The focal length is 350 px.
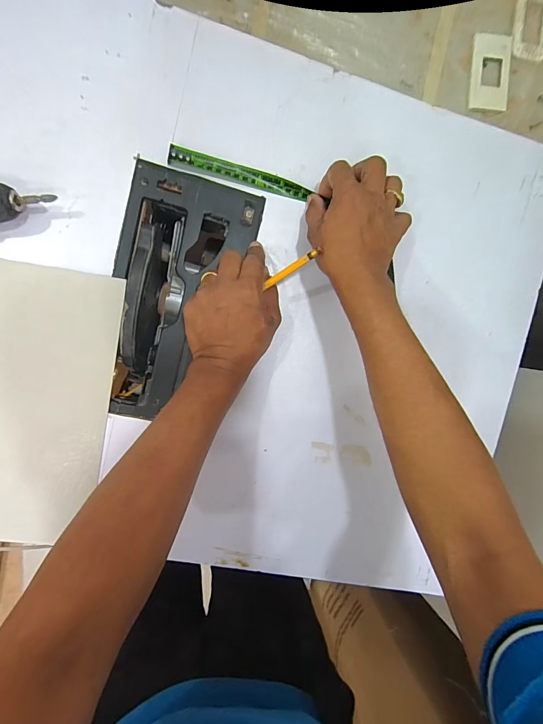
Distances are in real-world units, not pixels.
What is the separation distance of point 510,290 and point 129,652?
68.0 cm

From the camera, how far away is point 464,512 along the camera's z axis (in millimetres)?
265

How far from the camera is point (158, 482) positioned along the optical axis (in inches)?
11.37

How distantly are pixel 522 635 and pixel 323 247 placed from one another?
1.059 ft

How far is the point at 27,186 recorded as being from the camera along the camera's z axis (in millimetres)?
368

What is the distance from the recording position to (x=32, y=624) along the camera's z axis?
21.9 centimetres

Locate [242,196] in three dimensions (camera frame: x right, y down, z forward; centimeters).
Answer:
(-3.2, -18.8, 39.6)

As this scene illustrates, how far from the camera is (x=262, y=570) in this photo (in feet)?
1.434

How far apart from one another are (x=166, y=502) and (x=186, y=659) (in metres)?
0.348

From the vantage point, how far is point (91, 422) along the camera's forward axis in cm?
39.4

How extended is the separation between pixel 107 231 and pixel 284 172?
209 mm

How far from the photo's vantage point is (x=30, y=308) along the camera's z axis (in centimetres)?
37.6

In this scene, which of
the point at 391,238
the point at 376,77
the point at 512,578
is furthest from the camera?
the point at 376,77

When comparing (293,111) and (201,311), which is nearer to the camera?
(201,311)

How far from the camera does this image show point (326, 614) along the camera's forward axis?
94.0 centimetres

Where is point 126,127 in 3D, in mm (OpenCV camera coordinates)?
(-154, -249, 370)

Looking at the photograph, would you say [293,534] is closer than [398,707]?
Yes

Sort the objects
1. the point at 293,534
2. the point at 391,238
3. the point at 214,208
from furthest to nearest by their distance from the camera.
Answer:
the point at 293,534
the point at 214,208
the point at 391,238

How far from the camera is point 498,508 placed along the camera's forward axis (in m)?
0.264

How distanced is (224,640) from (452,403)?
461 millimetres

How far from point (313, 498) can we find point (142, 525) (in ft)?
0.761

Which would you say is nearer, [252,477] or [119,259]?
[119,259]

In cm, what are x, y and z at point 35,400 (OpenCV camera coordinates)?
(-26.5, 4.3, 39.2)
